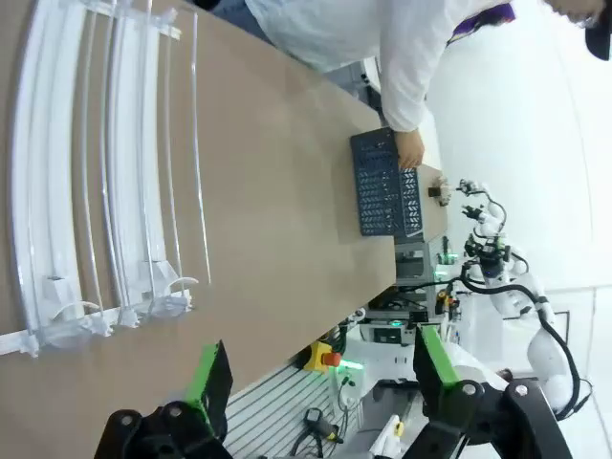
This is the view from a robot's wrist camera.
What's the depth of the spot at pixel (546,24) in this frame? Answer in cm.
293.0 cm
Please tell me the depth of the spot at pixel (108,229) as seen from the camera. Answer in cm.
32.0 cm
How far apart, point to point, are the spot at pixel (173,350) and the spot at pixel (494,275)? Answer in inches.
37.0 in
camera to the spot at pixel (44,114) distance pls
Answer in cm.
24.8 cm
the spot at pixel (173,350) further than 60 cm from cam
Nope
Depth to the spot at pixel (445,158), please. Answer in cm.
395.8 cm
